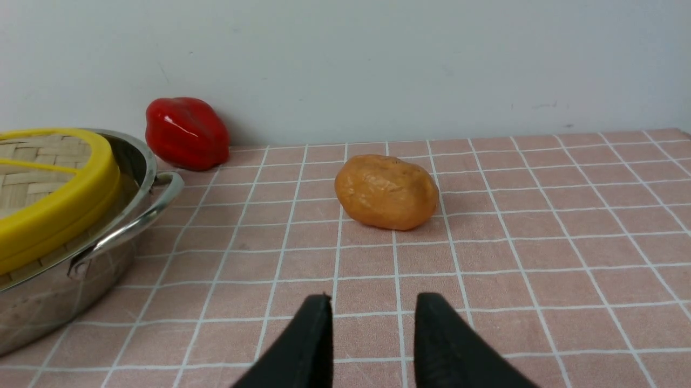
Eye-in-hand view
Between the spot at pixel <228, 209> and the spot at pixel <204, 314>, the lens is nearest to the spot at pixel <204, 314>.
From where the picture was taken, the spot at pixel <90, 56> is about 53.0 centimeters away.
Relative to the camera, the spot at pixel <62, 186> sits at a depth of 33.3 centimeters.
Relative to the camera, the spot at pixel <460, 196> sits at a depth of 45.6 centimeters.
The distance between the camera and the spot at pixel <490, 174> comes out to 48.6 centimeters.
